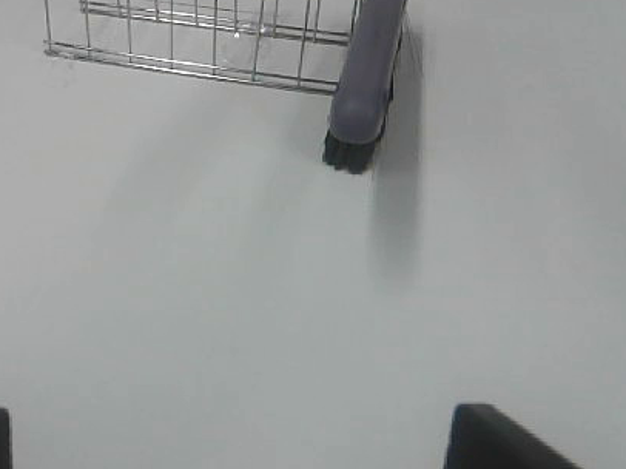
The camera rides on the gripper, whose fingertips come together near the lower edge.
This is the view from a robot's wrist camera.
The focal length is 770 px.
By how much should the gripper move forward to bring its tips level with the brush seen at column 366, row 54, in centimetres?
42.1
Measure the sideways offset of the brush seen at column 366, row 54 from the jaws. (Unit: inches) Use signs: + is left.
-4.0
